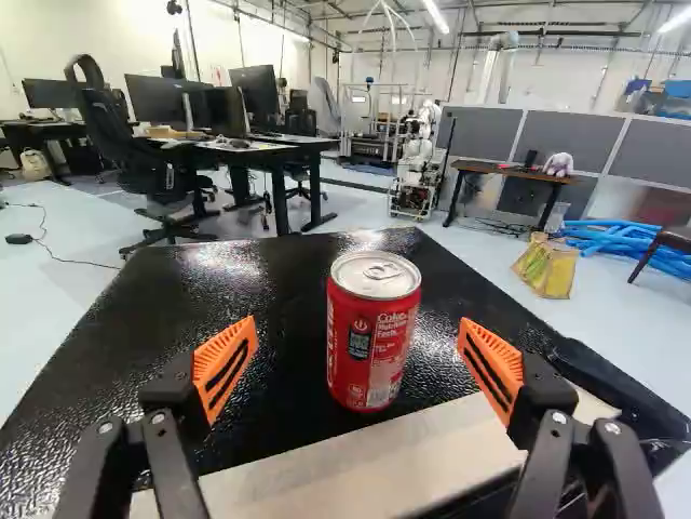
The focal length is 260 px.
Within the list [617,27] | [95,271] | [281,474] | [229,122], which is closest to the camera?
[281,474]

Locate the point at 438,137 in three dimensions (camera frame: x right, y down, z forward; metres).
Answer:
(0.966, -1.540, 2.983)

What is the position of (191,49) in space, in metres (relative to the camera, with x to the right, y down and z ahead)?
(-3.172, -4.281, 4.851)

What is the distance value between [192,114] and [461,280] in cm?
283.0

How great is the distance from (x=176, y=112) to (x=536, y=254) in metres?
3.176

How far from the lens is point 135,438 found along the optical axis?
0.336ft

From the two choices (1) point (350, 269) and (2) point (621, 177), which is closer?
(1) point (350, 269)

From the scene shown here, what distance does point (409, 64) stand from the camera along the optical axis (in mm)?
6165

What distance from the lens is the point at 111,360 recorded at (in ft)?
0.702

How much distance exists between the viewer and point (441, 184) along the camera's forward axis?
120.28 inches

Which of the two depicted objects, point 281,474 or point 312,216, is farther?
point 312,216

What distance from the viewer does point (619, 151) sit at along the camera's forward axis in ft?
7.930

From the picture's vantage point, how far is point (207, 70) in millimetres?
5233

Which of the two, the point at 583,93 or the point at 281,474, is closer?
the point at 281,474

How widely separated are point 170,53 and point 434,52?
5670 mm

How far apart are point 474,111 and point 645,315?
2421 mm

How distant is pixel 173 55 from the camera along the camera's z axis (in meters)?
3.222

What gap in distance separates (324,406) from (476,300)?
0.219m

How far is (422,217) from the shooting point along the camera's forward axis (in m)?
2.862

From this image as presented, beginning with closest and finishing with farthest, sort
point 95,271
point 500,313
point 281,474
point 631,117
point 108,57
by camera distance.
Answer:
point 281,474
point 500,313
point 95,271
point 631,117
point 108,57

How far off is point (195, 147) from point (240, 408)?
74.15 inches

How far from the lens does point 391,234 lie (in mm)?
478

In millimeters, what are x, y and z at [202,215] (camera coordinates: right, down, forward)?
(-1540, -552, 2583)
